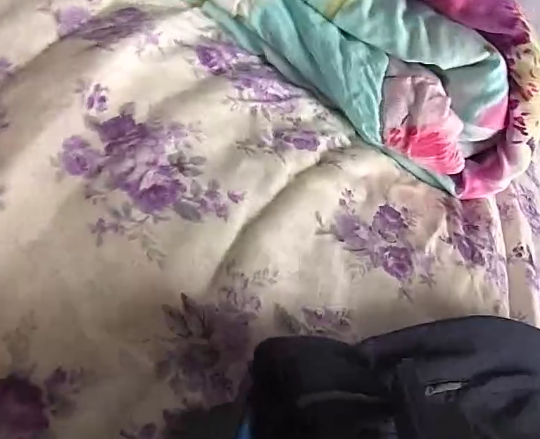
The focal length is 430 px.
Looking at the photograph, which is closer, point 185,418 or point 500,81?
point 185,418

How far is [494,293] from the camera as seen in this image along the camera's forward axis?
191 millimetres

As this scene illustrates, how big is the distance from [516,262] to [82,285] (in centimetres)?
25.2

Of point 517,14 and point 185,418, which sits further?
point 517,14

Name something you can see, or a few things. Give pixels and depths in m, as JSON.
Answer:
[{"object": "cream quilt", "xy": [3, 171], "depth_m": 0.103}]

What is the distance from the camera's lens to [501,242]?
241 millimetres

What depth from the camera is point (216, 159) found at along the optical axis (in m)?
0.15

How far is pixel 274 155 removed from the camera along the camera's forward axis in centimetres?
17.0

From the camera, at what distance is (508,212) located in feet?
0.94

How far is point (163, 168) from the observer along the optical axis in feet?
0.45

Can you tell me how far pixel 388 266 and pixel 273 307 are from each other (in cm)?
5.7

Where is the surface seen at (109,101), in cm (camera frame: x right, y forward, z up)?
(-5.6, 13.9, 4.1)

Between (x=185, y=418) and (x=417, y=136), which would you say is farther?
(x=417, y=136)

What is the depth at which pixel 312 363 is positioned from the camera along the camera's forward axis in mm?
116

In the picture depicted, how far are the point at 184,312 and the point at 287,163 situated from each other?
7.9cm

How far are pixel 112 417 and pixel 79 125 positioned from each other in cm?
8.7

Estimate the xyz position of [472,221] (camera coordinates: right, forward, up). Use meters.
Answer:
(0.107, 0.214, 0.000)

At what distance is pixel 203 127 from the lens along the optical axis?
0.16 metres
